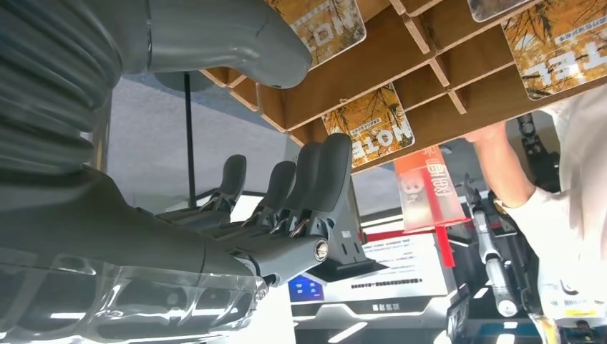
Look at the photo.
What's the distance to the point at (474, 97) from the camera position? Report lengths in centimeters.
19.1 centimeters
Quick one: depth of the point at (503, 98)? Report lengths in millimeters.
181 millimeters
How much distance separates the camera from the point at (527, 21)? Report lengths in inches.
5.9 inches
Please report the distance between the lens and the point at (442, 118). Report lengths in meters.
0.202 meters
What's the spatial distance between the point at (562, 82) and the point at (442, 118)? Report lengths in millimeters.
65 millimeters
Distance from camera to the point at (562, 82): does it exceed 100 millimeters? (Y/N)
Y
